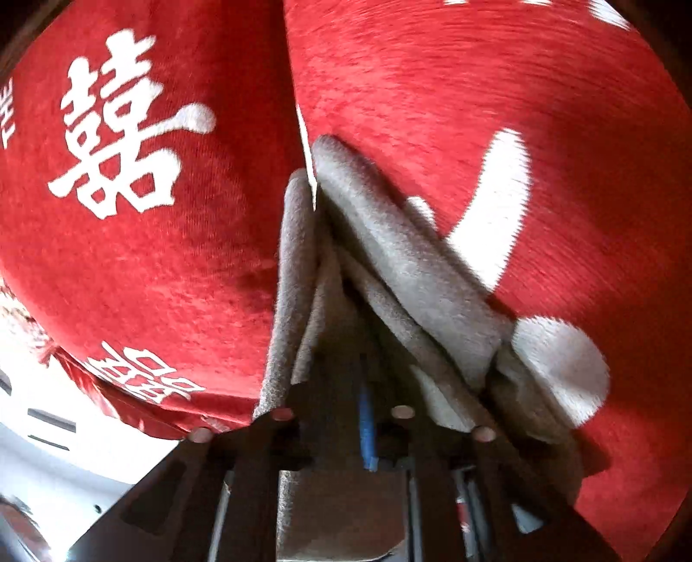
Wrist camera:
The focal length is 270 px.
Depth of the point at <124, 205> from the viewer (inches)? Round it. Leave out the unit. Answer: 8
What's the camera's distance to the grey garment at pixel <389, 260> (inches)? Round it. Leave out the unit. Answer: 5
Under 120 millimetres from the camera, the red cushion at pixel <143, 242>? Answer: no
